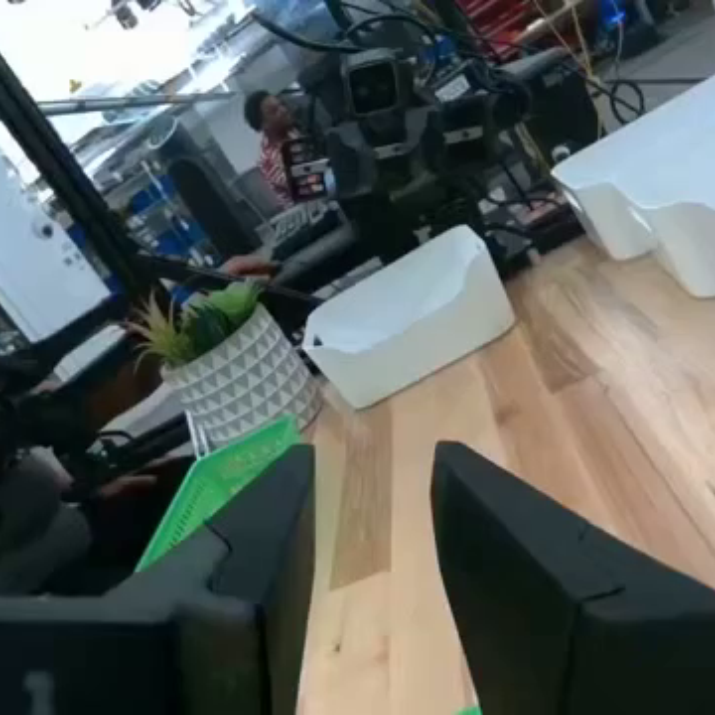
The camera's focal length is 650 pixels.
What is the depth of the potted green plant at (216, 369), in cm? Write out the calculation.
Real size ≈ 12.7 cm
Opposite edges: (178, 393), (280, 331)
Size in pixels = sqrt((280 - 178)^2 + (393 - 331)^2) = 119 px
Depth = focal length * real size / size in pixels = 650 * 12.7 / 119 = 69.4 cm
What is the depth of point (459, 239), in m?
0.671
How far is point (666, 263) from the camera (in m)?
0.485
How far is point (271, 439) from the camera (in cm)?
57.6
